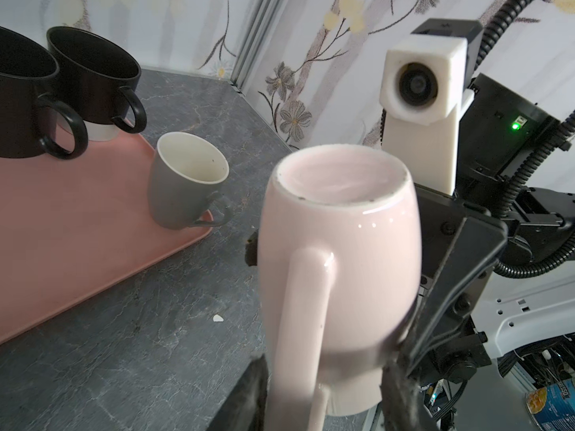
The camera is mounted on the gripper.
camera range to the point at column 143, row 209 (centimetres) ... 38.1
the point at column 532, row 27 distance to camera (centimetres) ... 44.3
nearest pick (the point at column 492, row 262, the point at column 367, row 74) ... point at column 492, row 262
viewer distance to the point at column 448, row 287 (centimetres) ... 10.6
